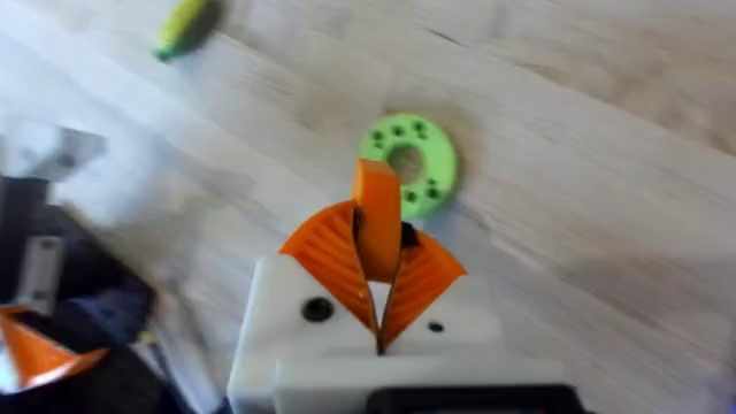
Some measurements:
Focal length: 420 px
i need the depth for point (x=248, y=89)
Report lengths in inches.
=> 17.5 inches
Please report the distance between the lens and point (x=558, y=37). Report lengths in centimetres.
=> 35.1 centimetres
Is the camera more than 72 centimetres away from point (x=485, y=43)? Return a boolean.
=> false
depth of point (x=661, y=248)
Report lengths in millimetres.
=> 308 millimetres
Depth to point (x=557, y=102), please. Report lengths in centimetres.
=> 34.5 centimetres
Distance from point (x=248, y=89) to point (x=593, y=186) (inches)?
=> 13.4 inches
